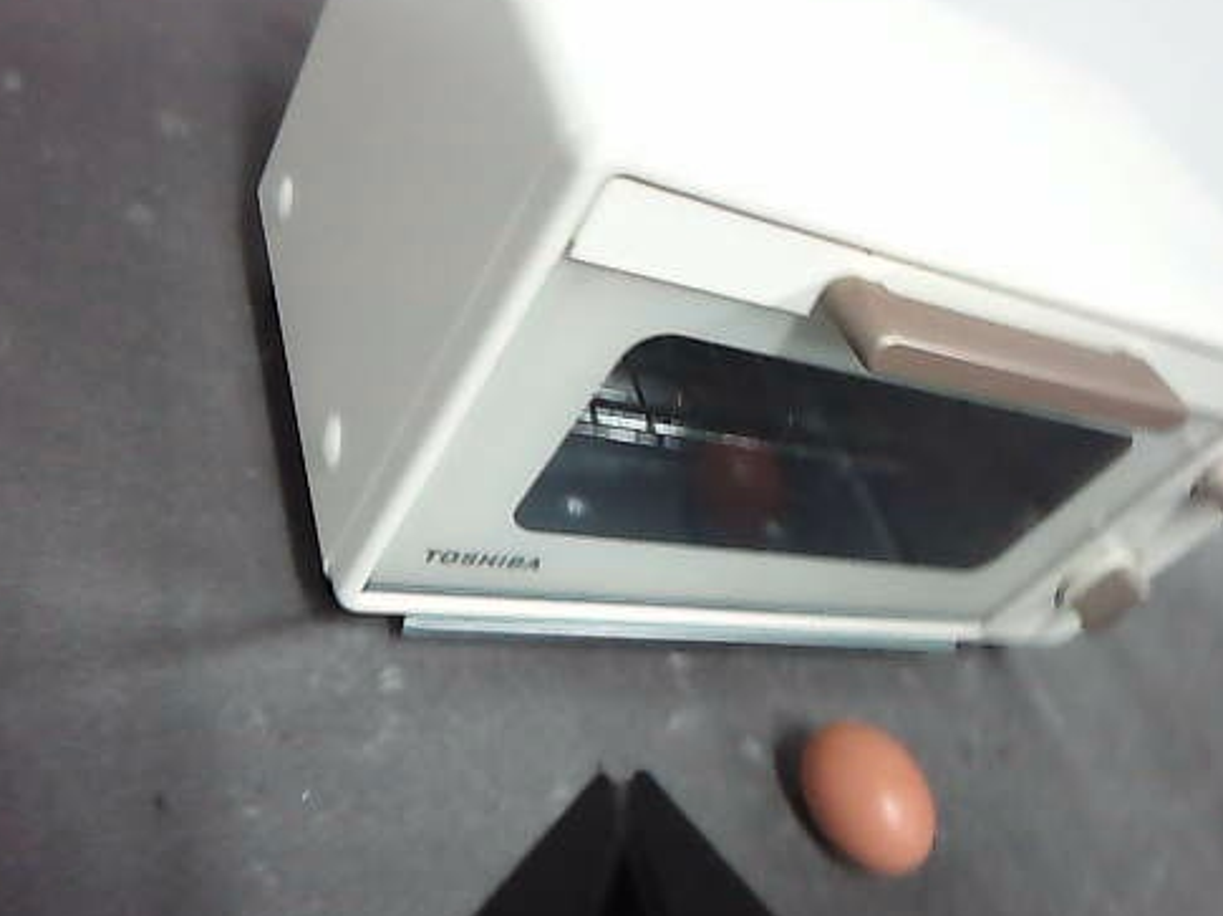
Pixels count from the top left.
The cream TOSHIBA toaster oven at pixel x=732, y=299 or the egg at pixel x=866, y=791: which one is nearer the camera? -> The cream TOSHIBA toaster oven.
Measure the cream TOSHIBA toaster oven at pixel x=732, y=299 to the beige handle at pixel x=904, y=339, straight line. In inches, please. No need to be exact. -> 2 inches.
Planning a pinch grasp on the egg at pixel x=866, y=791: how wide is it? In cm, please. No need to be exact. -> 5 centimeters.
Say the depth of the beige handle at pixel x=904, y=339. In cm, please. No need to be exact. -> 29 centimeters.
